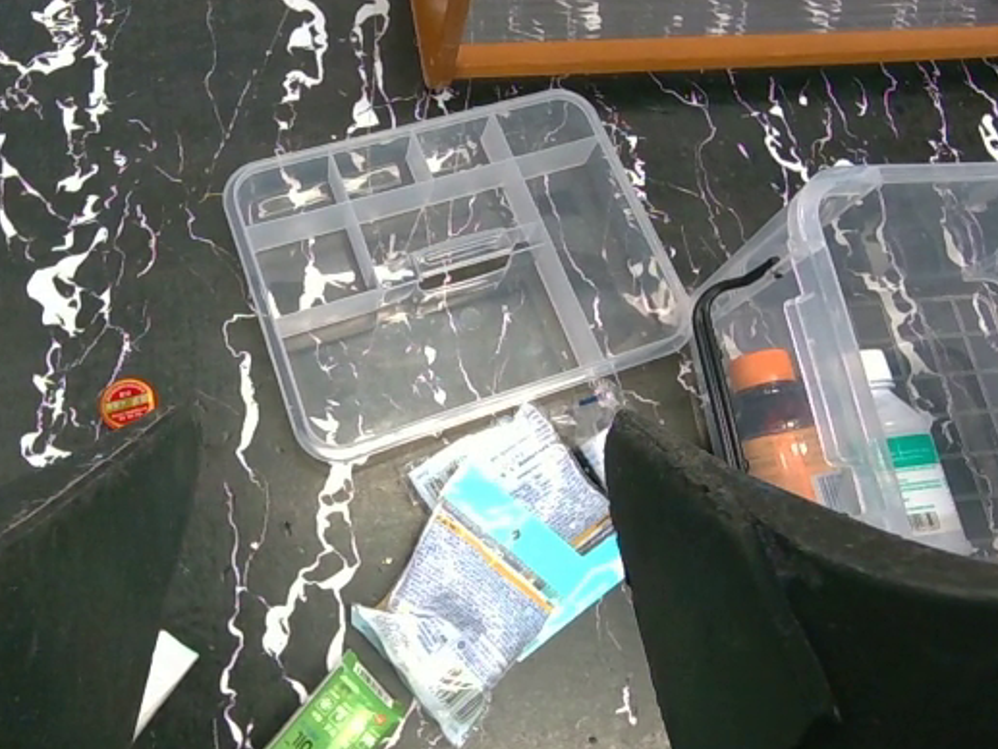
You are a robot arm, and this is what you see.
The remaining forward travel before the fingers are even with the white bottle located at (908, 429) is 0.108 m.
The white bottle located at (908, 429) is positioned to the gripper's right.
